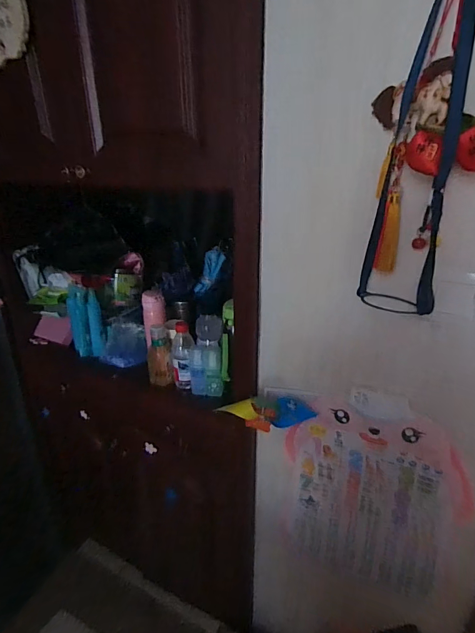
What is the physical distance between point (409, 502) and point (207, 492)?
0.674 metres

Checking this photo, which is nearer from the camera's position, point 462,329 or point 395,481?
point 462,329

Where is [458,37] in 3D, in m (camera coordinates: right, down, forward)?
(0.274, -0.347, 0.472)

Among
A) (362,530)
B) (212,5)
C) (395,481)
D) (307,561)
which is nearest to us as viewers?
(212,5)

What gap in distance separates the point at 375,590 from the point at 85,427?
3.045 ft

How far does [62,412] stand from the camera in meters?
1.251

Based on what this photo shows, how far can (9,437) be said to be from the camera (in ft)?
4.494

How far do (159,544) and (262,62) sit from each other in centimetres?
136.3

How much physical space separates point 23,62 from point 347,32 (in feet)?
2.327

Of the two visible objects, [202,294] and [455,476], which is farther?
[202,294]

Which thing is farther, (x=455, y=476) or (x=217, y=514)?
(x=217, y=514)

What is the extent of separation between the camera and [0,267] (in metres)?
1.221

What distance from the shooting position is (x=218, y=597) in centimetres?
124.5

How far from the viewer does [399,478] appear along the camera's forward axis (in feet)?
2.520

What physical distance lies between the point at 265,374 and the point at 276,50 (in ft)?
1.940

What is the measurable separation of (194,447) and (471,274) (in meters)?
0.930

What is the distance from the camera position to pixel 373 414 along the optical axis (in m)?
0.737

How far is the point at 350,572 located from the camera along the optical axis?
92.2 cm

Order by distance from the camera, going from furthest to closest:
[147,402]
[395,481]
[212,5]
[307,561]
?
1. [147,402]
2. [307,561]
3. [395,481]
4. [212,5]

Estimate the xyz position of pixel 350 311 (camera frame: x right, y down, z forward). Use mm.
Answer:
(210, -9, 710)

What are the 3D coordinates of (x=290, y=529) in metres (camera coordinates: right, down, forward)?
(0.136, 0.549, 0.981)

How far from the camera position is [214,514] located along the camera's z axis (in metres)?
1.251

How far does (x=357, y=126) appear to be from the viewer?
1.916ft
